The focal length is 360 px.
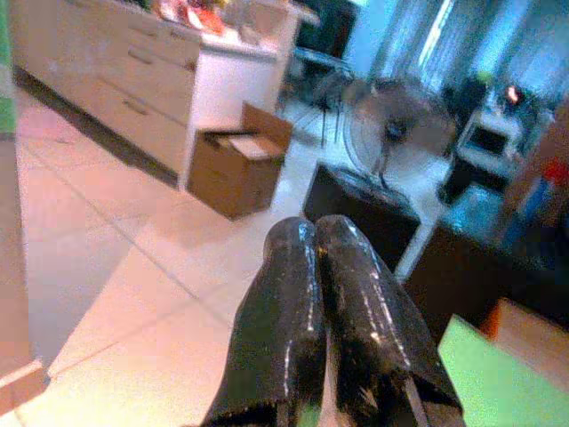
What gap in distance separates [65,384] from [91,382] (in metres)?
0.05

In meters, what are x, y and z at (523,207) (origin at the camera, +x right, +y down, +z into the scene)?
(0.684, -0.007, 1.030)

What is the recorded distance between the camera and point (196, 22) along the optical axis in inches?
56.94

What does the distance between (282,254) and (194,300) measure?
1136mm

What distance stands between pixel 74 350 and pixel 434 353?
3.448 feet

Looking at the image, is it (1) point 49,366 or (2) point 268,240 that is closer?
(2) point 268,240

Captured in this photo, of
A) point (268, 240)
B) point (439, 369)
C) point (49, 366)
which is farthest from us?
point (49, 366)

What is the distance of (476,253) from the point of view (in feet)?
2.78

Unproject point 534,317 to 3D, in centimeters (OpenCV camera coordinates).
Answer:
(57.8, 24.8, 83.0)

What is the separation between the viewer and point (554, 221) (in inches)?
38.57

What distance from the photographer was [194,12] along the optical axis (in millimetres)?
1439

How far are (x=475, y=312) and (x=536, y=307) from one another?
128 mm

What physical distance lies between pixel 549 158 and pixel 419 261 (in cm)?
46.6

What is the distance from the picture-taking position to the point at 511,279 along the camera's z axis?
0.83m

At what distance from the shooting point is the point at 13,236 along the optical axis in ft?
2.14

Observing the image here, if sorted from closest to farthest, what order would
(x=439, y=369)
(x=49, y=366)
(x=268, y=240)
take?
(x=439, y=369) < (x=268, y=240) < (x=49, y=366)

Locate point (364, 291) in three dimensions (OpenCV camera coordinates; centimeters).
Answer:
(1.4, 1.4, 6.4)

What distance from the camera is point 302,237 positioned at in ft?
0.26

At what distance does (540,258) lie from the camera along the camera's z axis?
85.8cm

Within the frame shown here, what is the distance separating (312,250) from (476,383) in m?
0.50

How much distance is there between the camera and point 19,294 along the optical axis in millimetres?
709

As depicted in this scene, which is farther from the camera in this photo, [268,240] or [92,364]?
[92,364]
